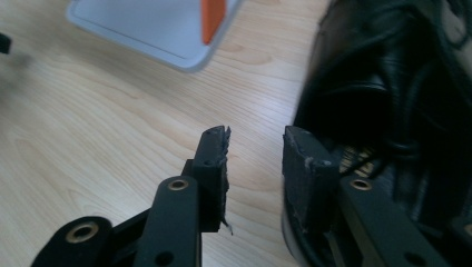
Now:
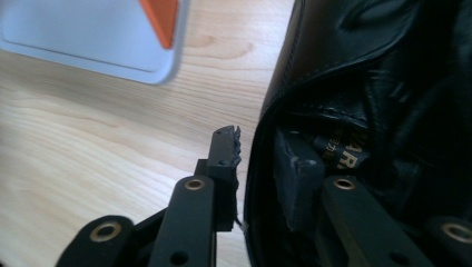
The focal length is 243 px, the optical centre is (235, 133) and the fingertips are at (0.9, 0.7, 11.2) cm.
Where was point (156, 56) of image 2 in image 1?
[193, 47]
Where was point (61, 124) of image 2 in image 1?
[88, 87]
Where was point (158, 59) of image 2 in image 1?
[194, 50]
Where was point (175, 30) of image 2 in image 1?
[215, 34]
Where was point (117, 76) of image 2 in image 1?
[155, 57]
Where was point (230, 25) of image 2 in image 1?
[259, 41]
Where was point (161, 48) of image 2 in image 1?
[201, 42]
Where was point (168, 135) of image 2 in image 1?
[180, 113]
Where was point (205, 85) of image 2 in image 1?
[225, 79]
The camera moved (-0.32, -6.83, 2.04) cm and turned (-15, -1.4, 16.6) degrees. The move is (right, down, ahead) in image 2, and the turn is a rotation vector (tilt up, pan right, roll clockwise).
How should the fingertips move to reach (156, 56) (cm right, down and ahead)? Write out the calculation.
Match in image 1: (193, 47)
Lens distortion: small
Corrected for the turn = (193, 47) rotated by (15, 1.4, -16.6) degrees = (158, -14)
Disparity in y = -14 - 56 = -70 px
Pixels from centre = -14 - 133 = -147 px
Depth = (focal length * move down - pixels from centre * move ahead) / disparity = (243 * (-6.83) - (-147) * 2.04) / (-70) = (-1659.69 - (-299.88)) / (-70) = -1359.81 / (-70) = 19.4 cm
Right of the camera = (x - centre x) * depth / focal length = (156 - 235) * 19.4 / 243 = -6.3 cm
Down from the camera = (y - centre y) * depth / focal length = (56 - 133) * 19.4 / 243 = -6.1 cm
Offset = (right, down, depth) - fingertips = (-6.3, -6.1, 19.4) - (0.9, 0.7, 11.2) = (-7.2, -6.8, 8.2) cm
Would closing now pinch that exact spot? no
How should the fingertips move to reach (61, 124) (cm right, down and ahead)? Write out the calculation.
Match in image 1: (88, 87)
Lens distortion: small
Corrected for the turn = (88, 87) rotated by (15, 1.4, -16.6) degrees = (70, 66)
Disparity in y = 66 - 124 = -58 px
Pixels from centre = 66 - 133 = -67 px
Depth = (focal length * move down - pixels from centre * move ahead) / disparity = (243 * (-6.83) - (-67) * 2.04) / (-58) = (-1659.69 - (-136.68)) / (-58) = -1523.01 / (-58) = 26.3 cm
Right of the camera = (x - centre x) * depth / focal length = (61 - 235) * 26.3 / 243 = -18.8 cm
Down from the camera = (y - centre y) * depth / focal length = (124 - 133) * 26.3 / 243 = -1.0 cm
Offset = (right, down, depth) - fingertips = (-18.8, -1.0, 26.3) - (0.9, 0.7, 11.2) = (-19.7, -1.7, 15.1) cm
Would closing now pinch that exact spot? no
